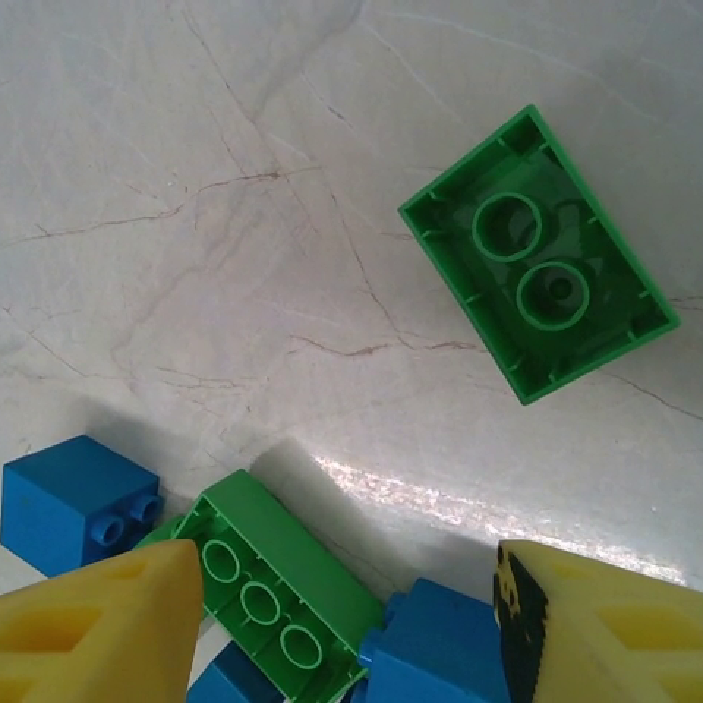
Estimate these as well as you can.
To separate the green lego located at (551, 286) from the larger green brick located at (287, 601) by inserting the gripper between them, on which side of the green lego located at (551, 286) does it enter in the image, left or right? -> left
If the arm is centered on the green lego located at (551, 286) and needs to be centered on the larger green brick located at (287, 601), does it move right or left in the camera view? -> left
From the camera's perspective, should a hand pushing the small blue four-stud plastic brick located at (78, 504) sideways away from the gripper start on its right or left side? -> right
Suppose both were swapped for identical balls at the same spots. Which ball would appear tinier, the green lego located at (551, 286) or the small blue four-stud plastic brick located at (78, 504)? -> the small blue four-stud plastic brick
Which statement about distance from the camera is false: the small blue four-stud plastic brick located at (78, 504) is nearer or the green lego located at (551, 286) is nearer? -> the small blue four-stud plastic brick is nearer
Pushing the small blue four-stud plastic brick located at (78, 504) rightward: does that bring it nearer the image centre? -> yes
